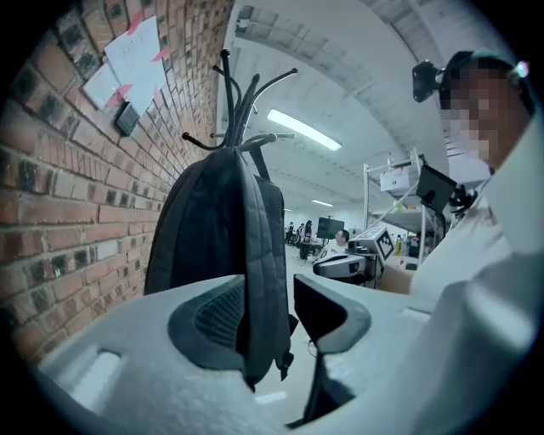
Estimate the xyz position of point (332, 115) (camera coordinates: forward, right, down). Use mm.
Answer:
(1531, 901, -1499)

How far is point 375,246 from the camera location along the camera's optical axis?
0.706ft

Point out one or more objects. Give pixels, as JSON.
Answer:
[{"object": "shoulder strap", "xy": [263, 255]}]

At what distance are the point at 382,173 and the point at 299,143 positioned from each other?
179.8 cm

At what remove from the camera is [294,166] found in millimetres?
3424

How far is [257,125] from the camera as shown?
2059 millimetres

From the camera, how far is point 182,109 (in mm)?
535

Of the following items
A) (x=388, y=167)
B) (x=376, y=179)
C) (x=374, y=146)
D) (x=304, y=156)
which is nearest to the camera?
(x=388, y=167)

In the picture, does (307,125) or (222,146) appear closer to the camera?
(222,146)

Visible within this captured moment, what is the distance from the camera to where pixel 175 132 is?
57.4cm

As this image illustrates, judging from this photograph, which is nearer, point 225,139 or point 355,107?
point 225,139

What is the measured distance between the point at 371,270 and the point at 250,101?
22.34 inches

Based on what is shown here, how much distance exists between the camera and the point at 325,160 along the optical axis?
280.6 cm

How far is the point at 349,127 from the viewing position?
5.462ft

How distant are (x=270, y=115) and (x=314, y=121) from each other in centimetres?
84.9

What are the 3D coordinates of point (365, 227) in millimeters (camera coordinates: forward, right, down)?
(1155, 965, 120)

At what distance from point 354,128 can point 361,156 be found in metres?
0.893

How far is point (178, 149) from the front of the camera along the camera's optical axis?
691 mm
